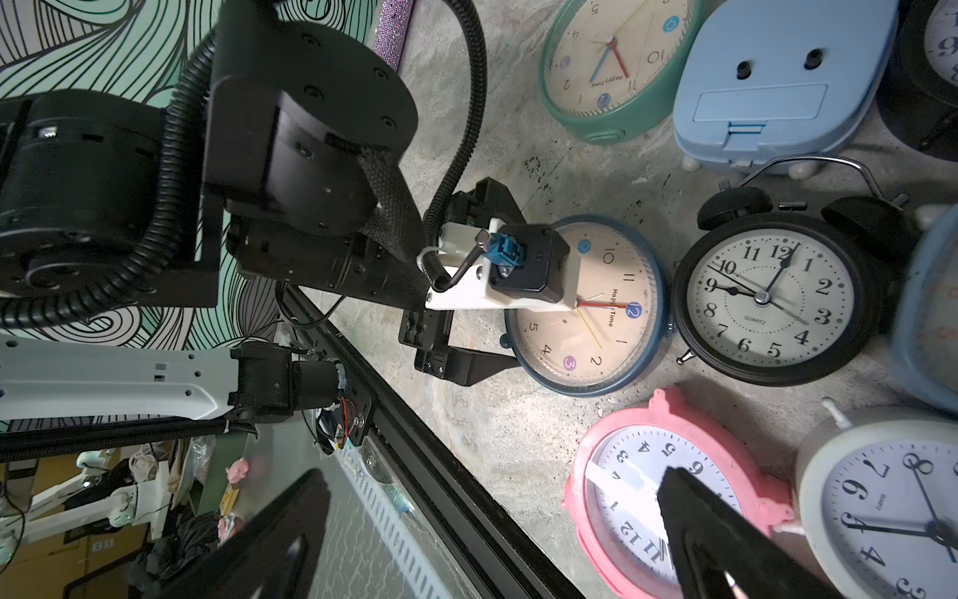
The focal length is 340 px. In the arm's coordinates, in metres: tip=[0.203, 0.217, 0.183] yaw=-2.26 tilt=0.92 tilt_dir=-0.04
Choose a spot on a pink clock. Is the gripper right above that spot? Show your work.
Pink clock: pixel (637, 469)
Going straight down, the gripper lands at: (637, 430)
Gap right in the picture ≈ -0.002 m
Gap up in the picture ≈ -0.021 m
Picture right, in the arm's axes = (cos(yaw), sin(yaw)) = (cos(-2.26), sin(-2.26)) = (-0.636, -0.772)
Picture up, in the arm's axes = (-sin(yaw), cos(yaw)) = (0.772, -0.636)
Move = gap right * picture right + gap up * picture up = -0.002 * (-0.636, -0.772) + (-0.021) * (0.772, -0.636) = (-0.015, 0.015) m
Target = tip + move = (0.203, 0.217) + (-0.015, 0.015) = (0.188, 0.232) m
Distance to move = sqrt((-0.015)^2 + 0.015^2) = 0.021 m
Lined up (within 0.02 m)? 0.021 >= 0.02, so no
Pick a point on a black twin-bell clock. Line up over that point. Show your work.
Black twin-bell clock: pixel (772, 301)
Going straight down, the gripper lands at: (637, 430)
Gap right in the picture ≈ 0.073 m
Gap up in the picture ≈ 0.065 m
Picture right, in the arm's axes = (cos(yaw), sin(yaw)) = (cos(-2.26), sin(-2.26)) = (-0.636, -0.772)
Picture up, in the arm's axes = (-sin(yaw), cos(yaw)) = (0.772, -0.636)
Move = gap right * picture right + gap up * picture up = 0.073 * (-0.636, -0.772) + 0.065 * (0.772, -0.636) = (0.004, -0.098) m
Target = tip + move = (0.203, 0.217) + (0.004, -0.098) = (0.207, 0.119) m
Distance to move = sqrt(0.004^2 + (-0.098)^2) = 0.098 m
Lined up already (within 0.02 m)? 0.098 >= 0.02, so no
